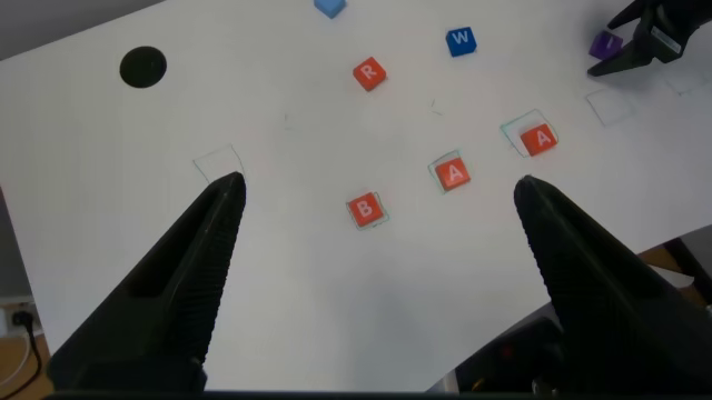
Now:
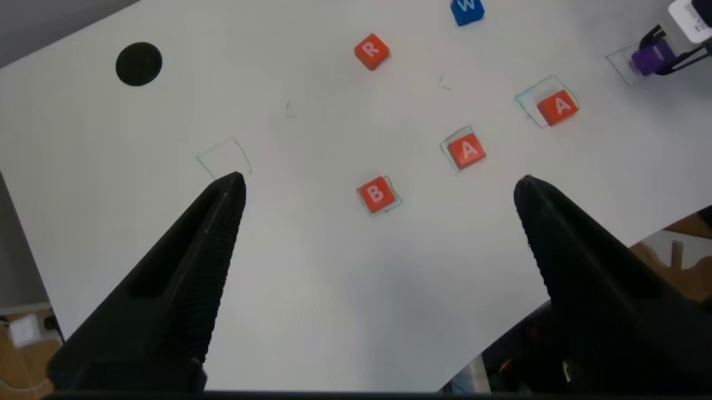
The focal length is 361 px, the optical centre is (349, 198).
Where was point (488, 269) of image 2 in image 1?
[467, 287]
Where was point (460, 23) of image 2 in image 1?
[453, 55]
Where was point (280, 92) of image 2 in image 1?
[280, 105]
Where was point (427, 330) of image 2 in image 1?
[406, 343]
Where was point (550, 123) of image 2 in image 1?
[531, 154]
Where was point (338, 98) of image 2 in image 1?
[335, 115]
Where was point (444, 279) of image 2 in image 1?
[425, 294]
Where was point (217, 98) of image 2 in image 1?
[218, 106]
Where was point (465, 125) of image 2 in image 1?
[453, 149]
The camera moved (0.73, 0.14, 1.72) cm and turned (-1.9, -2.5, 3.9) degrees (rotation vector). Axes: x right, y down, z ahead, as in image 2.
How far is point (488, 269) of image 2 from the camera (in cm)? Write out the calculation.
In image 1: (467, 287)
Lens distortion: small
Without the rotation = (467, 287) rotated by (1.9, 2.5, -3.9) degrees = (489, 267)
Disparity in y = 267 - 269 = -2 px, too small to triangulate
Estimated depth ≈ 38.9 cm
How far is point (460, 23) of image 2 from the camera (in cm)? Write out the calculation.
In image 1: (453, 55)
Lens distortion: small
Without the rotation = (453, 55) rotated by (1.9, 2.5, -3.9) degrees = (461, 31)
Disparity in y = 31 - 23 = 8 px, too small to triangulate
Estimated depth ≈ 43.3 cm
